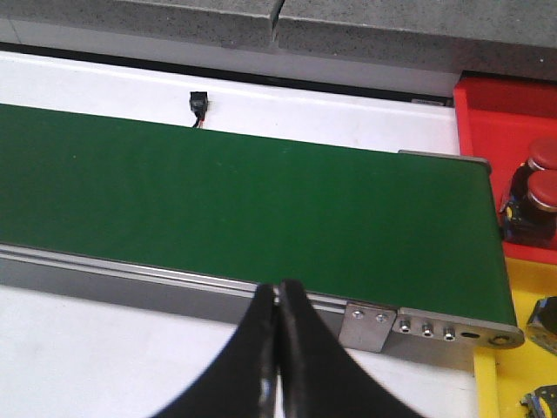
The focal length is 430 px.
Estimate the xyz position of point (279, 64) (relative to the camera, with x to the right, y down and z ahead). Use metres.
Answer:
(0.005, -0.169, 0.537)

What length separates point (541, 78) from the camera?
47.5 centimetres

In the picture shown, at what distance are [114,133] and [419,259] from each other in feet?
0.929

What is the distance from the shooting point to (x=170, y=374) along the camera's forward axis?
12.77 inches

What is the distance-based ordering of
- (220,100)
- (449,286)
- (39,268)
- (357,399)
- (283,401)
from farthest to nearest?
1. (220,100)
2. (39,268)
3. (449,286)
4. (283,401)
5. (357,399)

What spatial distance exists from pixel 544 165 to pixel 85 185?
380 millimetres

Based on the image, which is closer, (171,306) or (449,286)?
(449,286)

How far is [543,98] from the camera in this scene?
0.493 meters

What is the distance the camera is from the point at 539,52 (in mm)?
448

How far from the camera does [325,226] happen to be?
1.070ft

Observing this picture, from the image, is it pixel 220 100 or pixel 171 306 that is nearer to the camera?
pixel 171 306

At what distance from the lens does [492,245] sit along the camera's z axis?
31.5cm

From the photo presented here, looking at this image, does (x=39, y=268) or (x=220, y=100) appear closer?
(x=39, y=268)

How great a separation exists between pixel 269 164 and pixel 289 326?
0.937ft

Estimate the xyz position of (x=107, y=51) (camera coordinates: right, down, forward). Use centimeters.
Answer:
(-22.6, -19.7, 58.0)

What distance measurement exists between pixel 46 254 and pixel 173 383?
0.132 metres

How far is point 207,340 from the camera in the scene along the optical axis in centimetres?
34.2

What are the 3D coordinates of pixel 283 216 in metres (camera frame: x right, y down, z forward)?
(0.006, 0.014, 0.333)

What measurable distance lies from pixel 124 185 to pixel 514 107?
1.454 ft

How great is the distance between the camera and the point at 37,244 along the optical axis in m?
0.315

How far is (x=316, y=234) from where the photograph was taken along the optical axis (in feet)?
1.056

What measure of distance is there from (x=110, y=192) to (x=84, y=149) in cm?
6.1

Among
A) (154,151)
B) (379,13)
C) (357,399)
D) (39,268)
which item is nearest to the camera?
(357,399)
